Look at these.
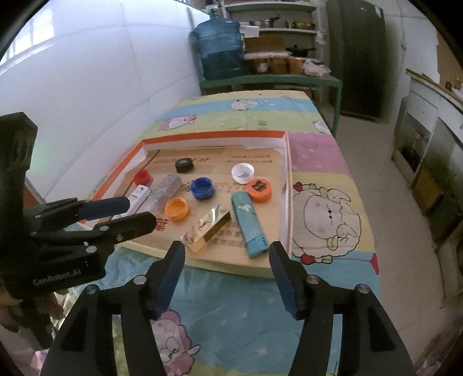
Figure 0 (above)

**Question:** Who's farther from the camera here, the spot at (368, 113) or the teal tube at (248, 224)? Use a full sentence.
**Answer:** Comparing how far the spot at (368, 113) and the teal tube at (248, 224) are from the camera, the farther is the spot at (368, 113).

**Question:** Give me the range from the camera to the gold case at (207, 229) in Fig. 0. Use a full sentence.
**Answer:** The camera sees the gold case at (207, 229) in Fig. 0 at a depth of 18.5 centimetres.

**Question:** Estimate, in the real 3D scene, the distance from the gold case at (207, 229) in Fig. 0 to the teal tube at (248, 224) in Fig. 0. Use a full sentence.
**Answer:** From the gold case at (207, 229) in Fig. 0 to the teal tube at (248, 224) in Fig. 0 it is 4.4 centimetres.

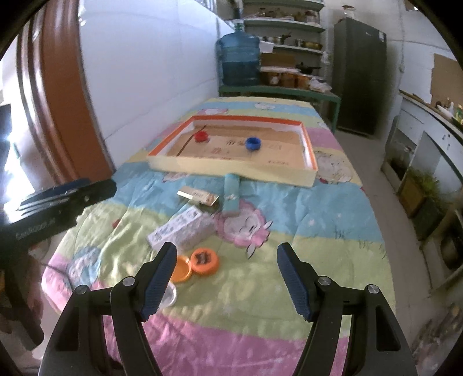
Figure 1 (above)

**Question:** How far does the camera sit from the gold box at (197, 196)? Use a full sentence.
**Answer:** Looking through the camera, the gold box at (197, 196) is about 24.1 centimetres away.

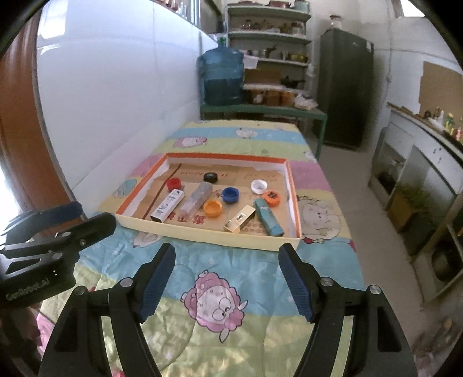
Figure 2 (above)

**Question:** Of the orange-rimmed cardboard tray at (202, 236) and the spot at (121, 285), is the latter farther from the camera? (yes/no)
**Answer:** no

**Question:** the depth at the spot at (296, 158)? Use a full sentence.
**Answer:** The z-distance from the camera to the spot at (296, 158) is 46.0 centimetres.

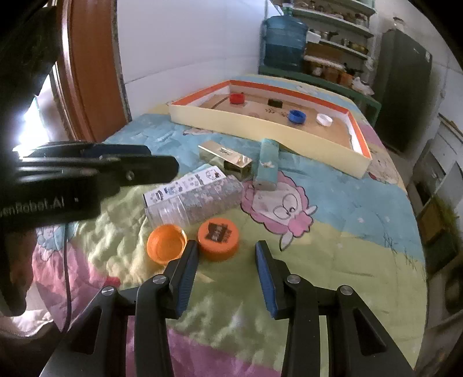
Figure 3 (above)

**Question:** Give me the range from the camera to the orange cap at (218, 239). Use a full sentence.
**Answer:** The range from the camera to the orange cap at (218, 239) is 11.8 centimetres.

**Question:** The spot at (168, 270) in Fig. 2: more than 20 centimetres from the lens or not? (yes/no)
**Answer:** no

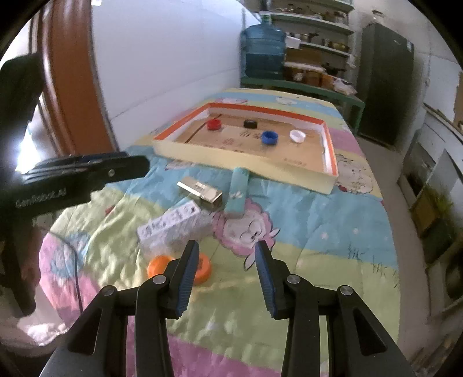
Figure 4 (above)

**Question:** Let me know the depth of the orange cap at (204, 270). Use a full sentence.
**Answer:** The depth of the orange cap at (204, 270) is 14.6 centimetres.

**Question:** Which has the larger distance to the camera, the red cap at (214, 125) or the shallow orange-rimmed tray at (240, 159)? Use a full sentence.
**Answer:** Of the red cap at (214, 125) and the shallow orange-rimmed tray at (240, 159), the one with the larger depth is the red cap.

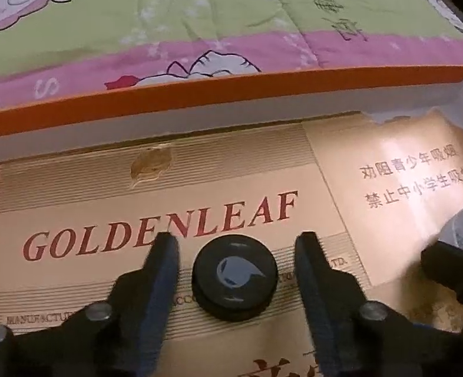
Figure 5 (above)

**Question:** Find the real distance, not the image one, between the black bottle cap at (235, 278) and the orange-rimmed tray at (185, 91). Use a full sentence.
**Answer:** From the black bottle cap at (235, 278) to the orange-rimmed tray at (185, 91) it is 7.3 centimetres.

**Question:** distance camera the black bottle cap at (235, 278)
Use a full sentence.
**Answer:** The depth of the black bottle cap at (235, 278) is 11.6 centimetres.

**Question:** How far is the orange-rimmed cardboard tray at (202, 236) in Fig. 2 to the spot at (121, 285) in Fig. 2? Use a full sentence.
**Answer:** The distance of the orange-rimmed cardboard tray at (202, 236) in Fig. 2 from the spot at (121, 285) in Fig. 2 is about 17.9 centimetres.

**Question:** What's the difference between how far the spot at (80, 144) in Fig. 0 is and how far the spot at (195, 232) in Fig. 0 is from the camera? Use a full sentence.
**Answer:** How much farther the spot at (80, 144) in Fig. 0 is than the spot at (195, 232) in Fig. 0 from the camera: 9.4 centimetres.

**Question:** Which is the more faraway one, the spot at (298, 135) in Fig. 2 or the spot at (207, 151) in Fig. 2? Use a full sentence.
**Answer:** Of the spot at (298, 135) in Fig. 2 and the spot at (207, 151) in Fig. 2, the one with the larger depth is the spot at (298, 135) in Fig. 2.

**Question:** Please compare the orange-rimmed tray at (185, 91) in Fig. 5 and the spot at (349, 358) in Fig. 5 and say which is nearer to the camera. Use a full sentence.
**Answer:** Between the spot at (349, 358) in Fig. 5 and the orange-rimmed tray at (185, 91) in Fig. 5, the nearer to the camera turns out to be the spot at (349, 358) in Fig. 5.

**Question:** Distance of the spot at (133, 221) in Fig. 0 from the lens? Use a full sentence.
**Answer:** The z-distance from the camera to the spot at (133, 221) in Fig. 0 is 12.4 centimetres.

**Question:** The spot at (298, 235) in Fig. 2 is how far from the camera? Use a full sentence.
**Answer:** The spot at (298, 235) in Fig. 2 sits 23.0 centimetres from the camera.

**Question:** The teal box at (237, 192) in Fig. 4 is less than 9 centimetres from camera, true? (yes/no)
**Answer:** no

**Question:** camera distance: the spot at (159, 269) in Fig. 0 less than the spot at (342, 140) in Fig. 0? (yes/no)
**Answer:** yes

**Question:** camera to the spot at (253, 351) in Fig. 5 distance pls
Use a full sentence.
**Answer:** The spot at (253, 351) in Fig. 5 is at a depth of 11.4 centimetres.

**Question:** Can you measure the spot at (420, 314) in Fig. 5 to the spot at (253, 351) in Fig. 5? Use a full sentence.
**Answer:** The distance separating the spot at (420, 314) in Fig. 5 and the spot at (253, 351) in Fig. 5 is roughly 7.0 centimetres.

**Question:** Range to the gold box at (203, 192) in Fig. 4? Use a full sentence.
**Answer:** The estimated depth of the gold box at (203, 192) in Fig. 4 from the camera is 21.0 centimetres.

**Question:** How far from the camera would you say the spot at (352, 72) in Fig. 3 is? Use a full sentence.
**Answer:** The camera sees the spot at (352, 72) in Fig. 3 at a depth of 129.7 centimetres.

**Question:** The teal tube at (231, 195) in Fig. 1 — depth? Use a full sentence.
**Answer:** Seen from the camera, the teal tube at (231, 195) in Fig. 1 lies at a depth of 24.7 centimetres.

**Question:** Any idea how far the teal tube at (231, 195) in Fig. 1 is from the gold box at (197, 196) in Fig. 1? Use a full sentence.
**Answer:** The Euclidean distance from the teal tube at (231, 195) in Fig. 1 to the gold box at (197, 196) in Fig. 1 measures 4.7 centimetres.

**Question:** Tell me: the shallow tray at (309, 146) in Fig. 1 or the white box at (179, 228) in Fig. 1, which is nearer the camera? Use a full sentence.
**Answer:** Out of the shallow tray at (309, 146) in Fig. 1 and the white box at (179, 228) in Fig. 1, closest to the camera is the white box.

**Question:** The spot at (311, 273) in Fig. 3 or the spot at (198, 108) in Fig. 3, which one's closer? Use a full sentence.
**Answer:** In the comparison between the spot at (198, 108) in Fig. 3 and the spot at (311, 273) in Fig. 3, the closer to the camera is the spot at (311, 273) in Fig. 3.

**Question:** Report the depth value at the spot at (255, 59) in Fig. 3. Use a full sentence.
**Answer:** The spot at (255, 59) in Fig. 3 has a depth from the camera of 78.2 centimetres.

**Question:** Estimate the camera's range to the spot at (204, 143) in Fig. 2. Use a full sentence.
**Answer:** The distance between the lens and the spot at (204, 143) in Fig. 2 is 54.6 centimetres.

